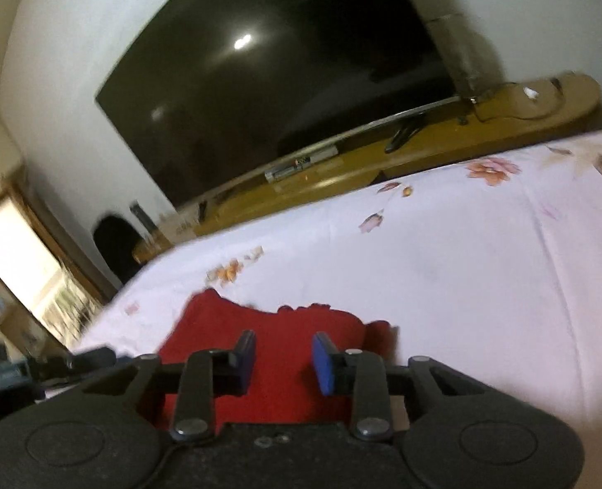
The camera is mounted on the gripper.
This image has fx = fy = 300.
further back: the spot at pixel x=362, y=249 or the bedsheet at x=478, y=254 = spot at pixel x=362, y=249
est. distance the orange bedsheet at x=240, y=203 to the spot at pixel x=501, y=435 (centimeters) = can't see any orange bedsheet
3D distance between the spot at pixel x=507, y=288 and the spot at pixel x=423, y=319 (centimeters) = 7.6
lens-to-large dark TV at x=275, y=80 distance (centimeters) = 82.0
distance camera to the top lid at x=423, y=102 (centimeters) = not in view
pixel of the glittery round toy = no glittery round toy in this image
